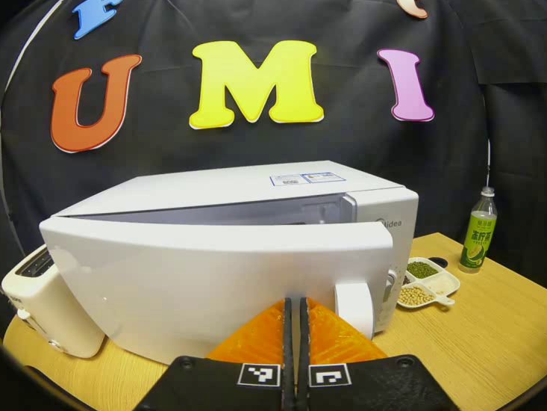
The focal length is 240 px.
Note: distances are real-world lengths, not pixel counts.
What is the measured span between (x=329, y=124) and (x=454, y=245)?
0.50m

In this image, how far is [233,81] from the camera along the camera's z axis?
1.712 feet

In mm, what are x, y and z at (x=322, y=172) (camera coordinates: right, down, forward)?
(67, -52, 319)

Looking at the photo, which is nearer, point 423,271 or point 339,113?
point 423,271

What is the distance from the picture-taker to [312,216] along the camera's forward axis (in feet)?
0.71

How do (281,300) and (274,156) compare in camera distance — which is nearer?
(281,300)

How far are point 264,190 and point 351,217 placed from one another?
0.297 ft

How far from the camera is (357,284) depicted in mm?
130

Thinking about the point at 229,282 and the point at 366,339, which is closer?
the point at 366,339

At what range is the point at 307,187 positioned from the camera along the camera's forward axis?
0.23 meters

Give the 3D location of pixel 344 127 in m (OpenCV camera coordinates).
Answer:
(0.182, -0.233, 0.574)

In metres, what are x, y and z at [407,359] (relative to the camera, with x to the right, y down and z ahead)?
(0.046, 0.065, 0.059)

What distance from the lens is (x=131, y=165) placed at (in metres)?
0.51

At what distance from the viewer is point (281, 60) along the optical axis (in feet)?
1.72

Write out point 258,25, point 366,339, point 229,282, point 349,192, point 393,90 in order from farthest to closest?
point 393,90 > point 258,25 > point 349,192 > point 229,282 > point 366,339

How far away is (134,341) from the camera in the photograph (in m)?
0.16

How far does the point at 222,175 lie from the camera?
0.35 metres

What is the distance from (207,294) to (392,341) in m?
0.29

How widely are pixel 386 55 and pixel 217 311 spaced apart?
0.80 meters

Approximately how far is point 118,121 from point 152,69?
6.91 inches

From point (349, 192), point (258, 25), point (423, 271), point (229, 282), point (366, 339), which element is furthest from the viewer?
point (258, 25)

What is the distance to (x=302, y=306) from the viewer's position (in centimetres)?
12.4

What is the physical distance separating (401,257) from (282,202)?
0.14m
